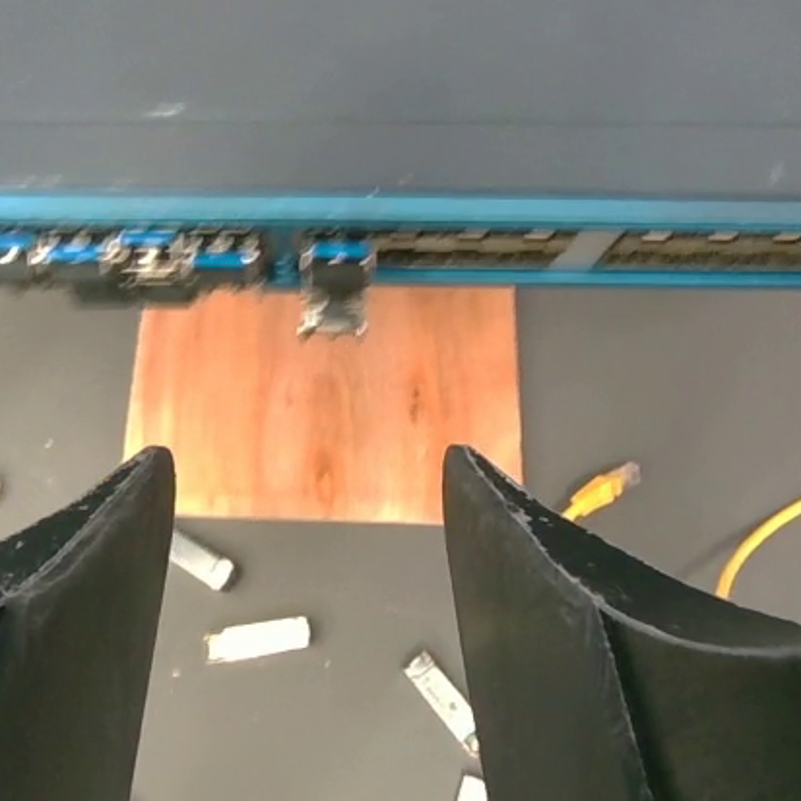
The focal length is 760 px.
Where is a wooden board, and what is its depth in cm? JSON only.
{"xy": [317, 429], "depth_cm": 42.8}
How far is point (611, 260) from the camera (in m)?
0.176
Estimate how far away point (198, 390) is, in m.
0.438
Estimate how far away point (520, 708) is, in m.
0.093
